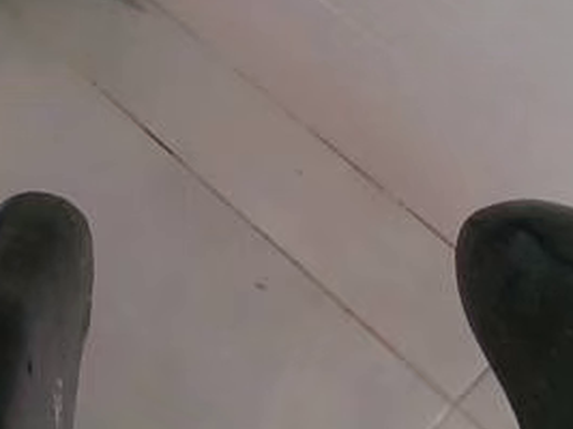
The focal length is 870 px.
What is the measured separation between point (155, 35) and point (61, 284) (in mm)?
683

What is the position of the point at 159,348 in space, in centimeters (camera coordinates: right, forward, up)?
(-10.1, 68.6, -10.7)

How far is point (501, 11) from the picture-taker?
0.314 metres

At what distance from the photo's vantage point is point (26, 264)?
3.02 inches

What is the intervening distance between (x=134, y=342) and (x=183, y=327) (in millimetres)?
42

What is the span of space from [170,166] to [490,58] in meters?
0.403

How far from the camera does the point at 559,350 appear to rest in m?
0.082

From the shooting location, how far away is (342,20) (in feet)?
1.450

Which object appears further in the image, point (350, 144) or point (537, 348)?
point (350, 144)

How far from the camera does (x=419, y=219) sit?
67.6 centimetres

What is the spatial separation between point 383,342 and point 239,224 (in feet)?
0.472

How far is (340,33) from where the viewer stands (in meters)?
0.457

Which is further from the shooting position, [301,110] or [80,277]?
[301,110]

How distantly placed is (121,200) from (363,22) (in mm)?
350

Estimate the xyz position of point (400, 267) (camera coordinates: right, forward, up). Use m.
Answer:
(0.085, 0.673, -0.041)

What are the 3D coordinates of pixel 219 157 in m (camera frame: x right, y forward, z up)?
(-0.055, 0.709, 0.045)

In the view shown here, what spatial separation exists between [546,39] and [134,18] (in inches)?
19.64

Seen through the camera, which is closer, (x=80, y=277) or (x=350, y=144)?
(x=80, y=277)

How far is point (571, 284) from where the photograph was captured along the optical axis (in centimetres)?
7.9

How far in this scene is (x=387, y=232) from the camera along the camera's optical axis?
67.9 cm

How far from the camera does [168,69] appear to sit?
2.393 feet
